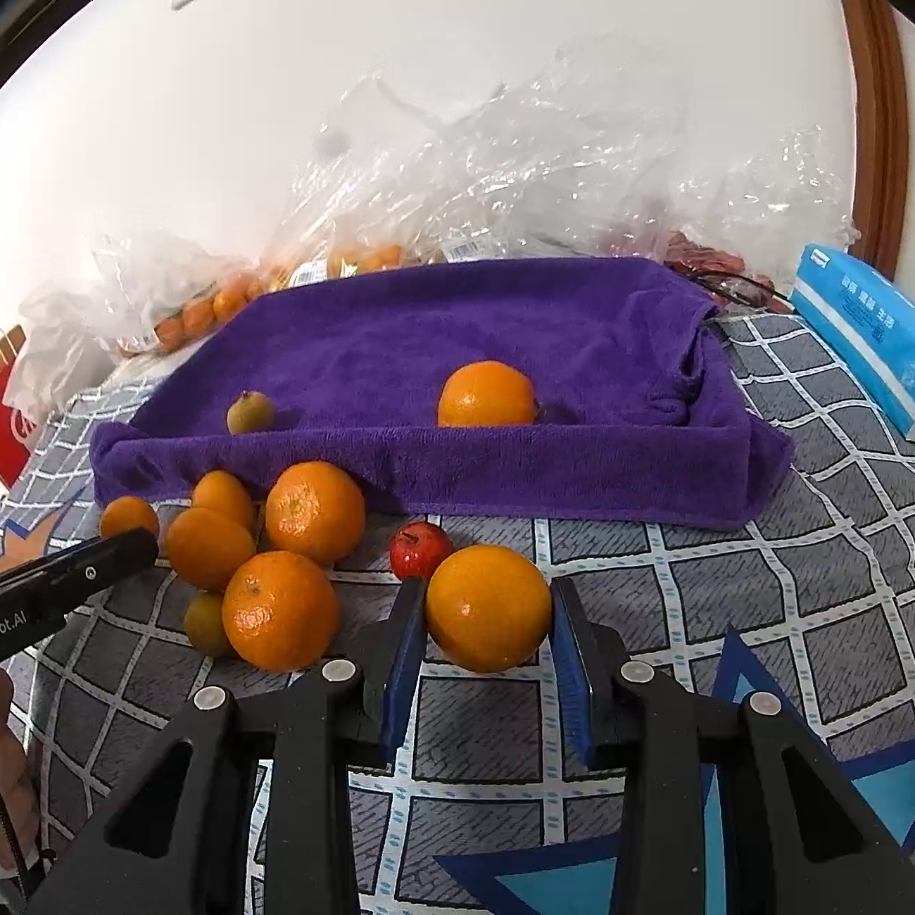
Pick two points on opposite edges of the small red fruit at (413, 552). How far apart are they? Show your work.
True span ≈ 2.2 cm
Edge pixels: (395, 575), (437, 526)
Apparent span = √((437 - 395)² + (575 - 526)²) = 65 px
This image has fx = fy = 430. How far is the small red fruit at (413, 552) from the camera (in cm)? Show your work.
Distance from the camera = focal length × true span / apparent span = 430 × 2.2 / 65 = 14.6 cm
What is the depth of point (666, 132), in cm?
20.6
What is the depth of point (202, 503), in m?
0.156
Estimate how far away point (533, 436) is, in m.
0.149
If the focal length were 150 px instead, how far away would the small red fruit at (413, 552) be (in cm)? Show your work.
Distance from the camera = focal length × true span / apparent span = 150 × 2.2 / 65 = 5.1 cm
